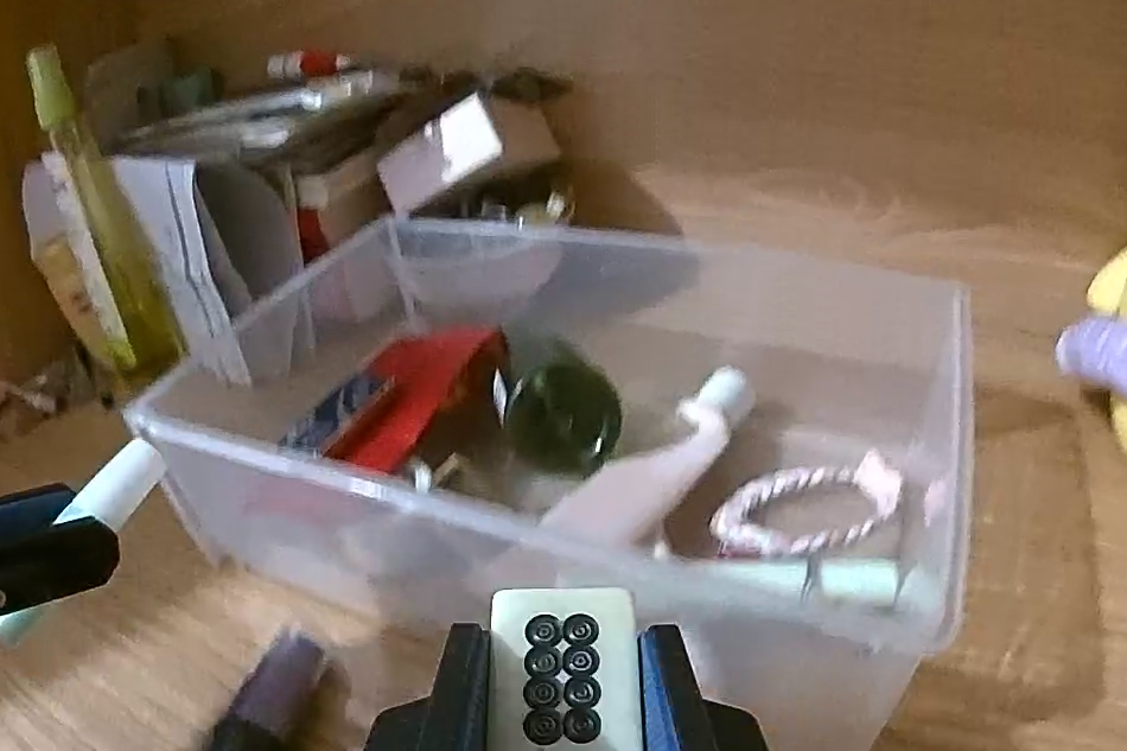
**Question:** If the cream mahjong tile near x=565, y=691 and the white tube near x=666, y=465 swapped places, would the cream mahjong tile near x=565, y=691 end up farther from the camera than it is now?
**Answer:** Yes.

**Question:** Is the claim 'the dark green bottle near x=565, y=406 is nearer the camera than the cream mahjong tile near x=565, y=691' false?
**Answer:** Yes.

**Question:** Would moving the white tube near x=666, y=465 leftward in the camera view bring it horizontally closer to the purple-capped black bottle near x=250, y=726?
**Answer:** Yes.

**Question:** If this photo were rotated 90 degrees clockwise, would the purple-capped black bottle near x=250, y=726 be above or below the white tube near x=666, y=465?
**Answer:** Above.

